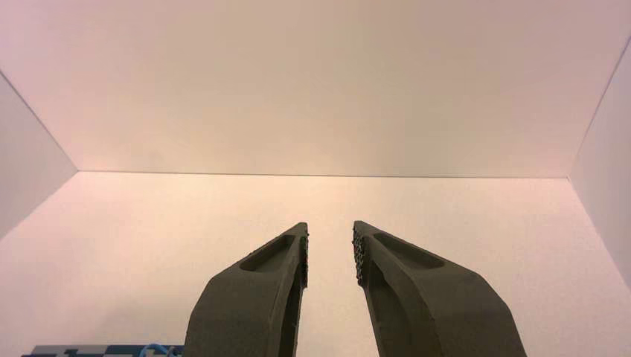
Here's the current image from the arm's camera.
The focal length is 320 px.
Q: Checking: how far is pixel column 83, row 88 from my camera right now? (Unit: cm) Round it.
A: 66
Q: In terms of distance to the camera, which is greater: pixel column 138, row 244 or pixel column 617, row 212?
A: pixel column 138, row 244
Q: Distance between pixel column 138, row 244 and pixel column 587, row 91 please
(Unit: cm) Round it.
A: 80
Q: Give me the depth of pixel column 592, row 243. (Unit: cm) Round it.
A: 47
